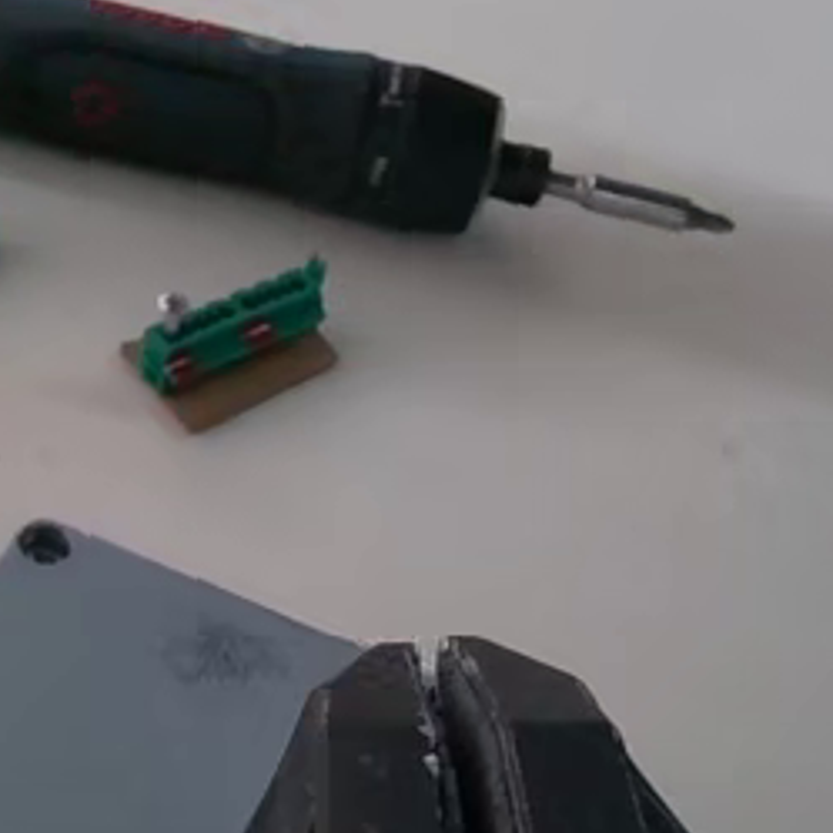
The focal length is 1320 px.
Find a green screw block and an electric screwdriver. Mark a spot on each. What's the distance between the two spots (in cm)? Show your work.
Green screw block: pixel (262, 316), depth ~ 28.8 cm
Electric screwdriver: pixel (352, 132), depth ~ 31.3 cm
Gap in the image plane ~ 5.3 cm
Depth gap = 31.3 - 28.8 = 2.5 cm
Total distance = sqrt(gap in the image plane**2 + depth gap**2) = sqrt(5.3**2 + 2.5**2) = 5.9 cm
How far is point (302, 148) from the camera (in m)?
0.316
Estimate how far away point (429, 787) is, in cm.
7.3
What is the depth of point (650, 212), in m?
0.345
